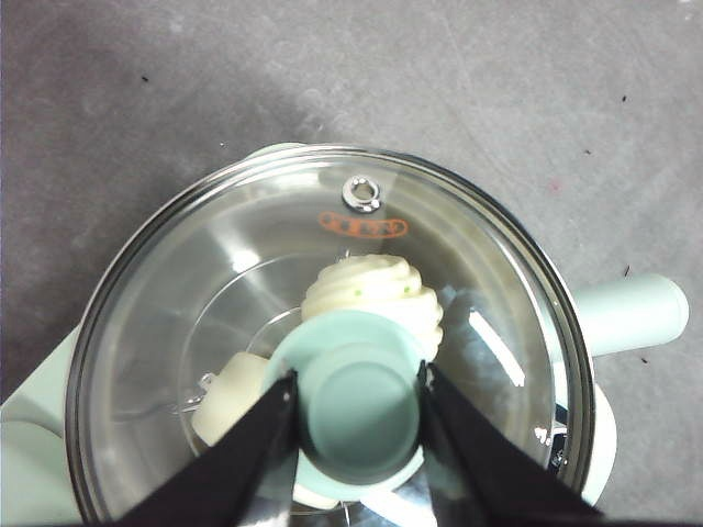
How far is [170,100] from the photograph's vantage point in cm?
30.1

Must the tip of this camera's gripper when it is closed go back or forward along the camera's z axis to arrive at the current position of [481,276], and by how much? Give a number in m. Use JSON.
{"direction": "forward", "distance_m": 0.047}

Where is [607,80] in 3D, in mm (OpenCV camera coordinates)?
(179, -132, 361)

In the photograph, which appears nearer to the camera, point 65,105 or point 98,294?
point 98,294

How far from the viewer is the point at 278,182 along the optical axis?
158 millimetres

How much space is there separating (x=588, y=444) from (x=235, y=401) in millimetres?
115

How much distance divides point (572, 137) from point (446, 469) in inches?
12.42

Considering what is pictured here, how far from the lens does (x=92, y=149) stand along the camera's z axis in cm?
29.0

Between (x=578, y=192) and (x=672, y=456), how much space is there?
7.47 inches

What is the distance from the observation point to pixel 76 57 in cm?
29.4

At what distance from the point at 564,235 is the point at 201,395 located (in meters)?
0.264

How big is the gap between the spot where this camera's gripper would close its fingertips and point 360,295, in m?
0.056

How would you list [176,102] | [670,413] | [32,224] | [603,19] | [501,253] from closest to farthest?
[501,253] < [32,224] < [176,102] < [670,413] < [603,19]

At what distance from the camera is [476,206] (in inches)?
6.45

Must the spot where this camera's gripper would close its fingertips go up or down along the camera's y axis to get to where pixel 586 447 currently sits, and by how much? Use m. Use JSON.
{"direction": "down", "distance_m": 0.027}

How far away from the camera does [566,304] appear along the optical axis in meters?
0.160

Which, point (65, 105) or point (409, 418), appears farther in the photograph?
point (65, 105)

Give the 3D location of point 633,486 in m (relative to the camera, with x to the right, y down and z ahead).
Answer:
(0.180, 0.147, 0.330)

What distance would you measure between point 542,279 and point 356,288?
0.062 metres

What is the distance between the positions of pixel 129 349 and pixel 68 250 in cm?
16.1

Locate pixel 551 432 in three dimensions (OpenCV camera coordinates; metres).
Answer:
(0.062, 0.054, 0.162)

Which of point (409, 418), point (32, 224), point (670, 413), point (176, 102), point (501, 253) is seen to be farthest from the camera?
point (670, 413)

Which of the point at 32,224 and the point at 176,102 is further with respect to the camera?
the point at 176,102

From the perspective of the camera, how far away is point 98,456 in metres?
0.143

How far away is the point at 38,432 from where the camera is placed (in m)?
0.207

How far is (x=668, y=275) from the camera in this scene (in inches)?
13.91

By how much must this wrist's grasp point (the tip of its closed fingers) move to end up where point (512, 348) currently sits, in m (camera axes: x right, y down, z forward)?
(0.051, -0.001, 0.047)
